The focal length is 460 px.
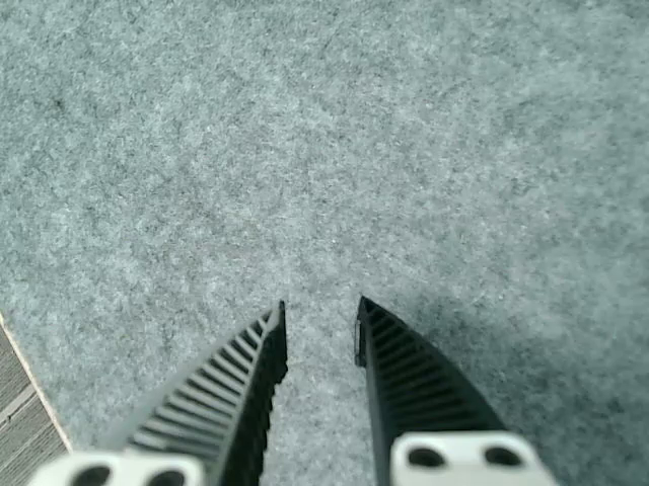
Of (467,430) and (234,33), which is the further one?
(234,33)

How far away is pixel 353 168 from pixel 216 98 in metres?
0.064

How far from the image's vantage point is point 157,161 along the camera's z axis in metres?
0.182

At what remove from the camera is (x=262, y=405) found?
9.9 cm

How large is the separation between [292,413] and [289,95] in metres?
0.114

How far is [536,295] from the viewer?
0.454 ft

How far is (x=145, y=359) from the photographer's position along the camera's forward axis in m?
0.167

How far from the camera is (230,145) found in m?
0.175

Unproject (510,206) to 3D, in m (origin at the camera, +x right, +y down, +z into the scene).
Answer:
(0.059, -0.012, 0.145)

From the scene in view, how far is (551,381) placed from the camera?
133mm

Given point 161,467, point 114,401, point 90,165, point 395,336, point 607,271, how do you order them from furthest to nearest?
point 90,165, point 114,401, point 607,271, point 395,336, point 161,467

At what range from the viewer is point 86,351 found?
0.570 feet

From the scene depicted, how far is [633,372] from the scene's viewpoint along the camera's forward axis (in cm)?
12.8

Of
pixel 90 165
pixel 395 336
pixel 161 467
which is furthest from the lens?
pixel 90 165

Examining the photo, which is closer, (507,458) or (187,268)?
(507,458)

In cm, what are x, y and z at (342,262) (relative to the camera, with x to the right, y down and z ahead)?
(0.6, 0.6, 15.5)

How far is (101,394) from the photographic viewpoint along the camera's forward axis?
0.553 feet

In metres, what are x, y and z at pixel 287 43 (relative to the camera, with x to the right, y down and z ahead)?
(-0.014, -0.078, 0.177)

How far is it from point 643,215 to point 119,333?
0.589 feet

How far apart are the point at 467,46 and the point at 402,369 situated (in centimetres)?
11.7

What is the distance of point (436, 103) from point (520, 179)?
0.126 feet

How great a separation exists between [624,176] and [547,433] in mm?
80

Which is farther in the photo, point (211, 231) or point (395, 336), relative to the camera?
point (211, 231)
